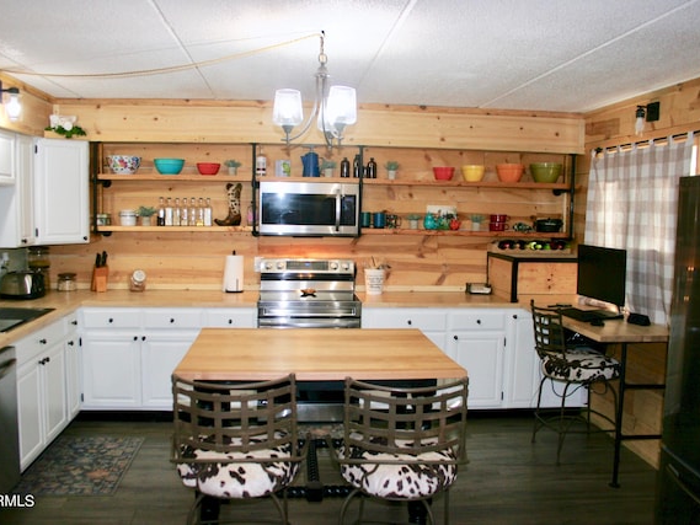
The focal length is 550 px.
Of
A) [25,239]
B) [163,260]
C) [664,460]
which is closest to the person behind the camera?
[664,460]

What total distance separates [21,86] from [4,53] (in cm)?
78

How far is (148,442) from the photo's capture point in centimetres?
365

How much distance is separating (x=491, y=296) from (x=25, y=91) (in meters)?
3.81

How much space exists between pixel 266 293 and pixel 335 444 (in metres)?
1.78

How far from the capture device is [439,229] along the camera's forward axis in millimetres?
4546

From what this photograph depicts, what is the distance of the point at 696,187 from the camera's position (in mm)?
2329

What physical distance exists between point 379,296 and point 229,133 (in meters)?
1.75

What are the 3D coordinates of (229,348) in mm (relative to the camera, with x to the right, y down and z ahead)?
(-577, 412, 2626)

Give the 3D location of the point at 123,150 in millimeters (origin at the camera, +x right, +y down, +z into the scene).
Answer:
(-1837, -908, 4438)

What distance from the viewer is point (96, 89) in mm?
3919

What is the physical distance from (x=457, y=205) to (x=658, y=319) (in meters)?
1.81

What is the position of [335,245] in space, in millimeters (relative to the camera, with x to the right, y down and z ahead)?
(-125, -145, 4623)

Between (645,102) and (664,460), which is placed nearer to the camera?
(664,460)

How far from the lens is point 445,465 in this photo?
6.93 feet

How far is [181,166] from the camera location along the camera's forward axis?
4.31 meters

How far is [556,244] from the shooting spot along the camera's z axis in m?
4.66

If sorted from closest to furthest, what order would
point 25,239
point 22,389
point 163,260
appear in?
point 22,389
point 25,239
point 163,260

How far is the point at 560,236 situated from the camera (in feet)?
15.2

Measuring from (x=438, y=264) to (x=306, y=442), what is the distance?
2.60 m

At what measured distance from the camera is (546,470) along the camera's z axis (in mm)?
3428

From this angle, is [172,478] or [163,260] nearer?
[172,478]
